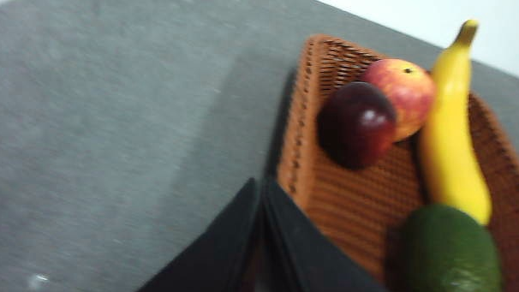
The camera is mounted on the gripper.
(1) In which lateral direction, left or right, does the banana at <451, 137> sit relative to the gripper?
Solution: Right.
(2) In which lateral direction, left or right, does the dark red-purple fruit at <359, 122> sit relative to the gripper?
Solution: Right.
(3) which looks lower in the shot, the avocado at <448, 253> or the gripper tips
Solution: The avocado at <448, 253>.
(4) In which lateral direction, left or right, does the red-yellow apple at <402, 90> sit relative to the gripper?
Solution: Right.
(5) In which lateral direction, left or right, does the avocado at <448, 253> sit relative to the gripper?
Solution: Right.
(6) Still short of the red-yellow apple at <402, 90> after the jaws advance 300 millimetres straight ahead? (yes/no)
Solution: No.
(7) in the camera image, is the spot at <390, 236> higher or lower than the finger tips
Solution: Lower.
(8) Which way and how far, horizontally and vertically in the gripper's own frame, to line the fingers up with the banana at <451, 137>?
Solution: Right: 161 millimetres, down: 79 millimetres.
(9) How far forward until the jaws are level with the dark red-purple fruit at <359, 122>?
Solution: 165 millimetres.
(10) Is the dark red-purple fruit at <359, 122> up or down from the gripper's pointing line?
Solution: Down.
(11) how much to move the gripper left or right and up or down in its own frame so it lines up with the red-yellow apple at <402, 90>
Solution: Right: 120 millimetres, down: 42 millimetres.
